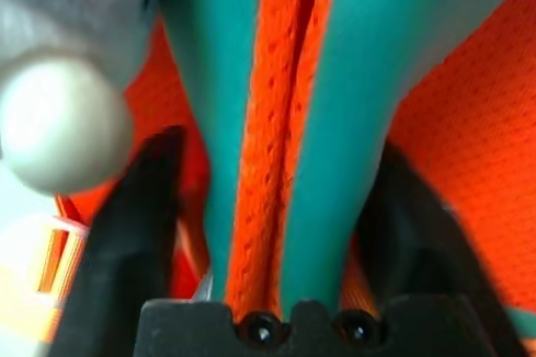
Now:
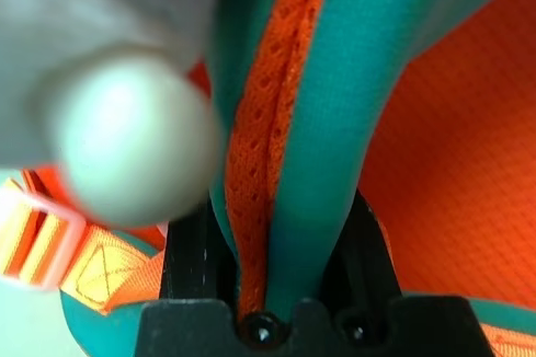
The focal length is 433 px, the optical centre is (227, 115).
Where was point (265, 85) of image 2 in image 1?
moved
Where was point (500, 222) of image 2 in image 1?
out of view
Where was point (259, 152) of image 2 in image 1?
moved
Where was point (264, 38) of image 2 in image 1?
moved
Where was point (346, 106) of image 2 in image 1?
moved
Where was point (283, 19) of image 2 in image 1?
moved
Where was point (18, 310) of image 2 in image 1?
out of view
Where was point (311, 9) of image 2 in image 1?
moved
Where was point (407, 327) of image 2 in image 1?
on the gripper
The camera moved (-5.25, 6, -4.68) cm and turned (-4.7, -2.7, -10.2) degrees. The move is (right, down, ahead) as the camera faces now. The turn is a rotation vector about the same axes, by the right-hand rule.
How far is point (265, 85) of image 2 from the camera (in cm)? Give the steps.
Same point in image 1: it moved, so can't triangulate
Estimated depth ≈ 6.5 cm
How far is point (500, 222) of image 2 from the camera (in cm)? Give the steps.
Same point in image 1: out of view, so can't triangulate
Estimated depth ≈ 10.7 cm
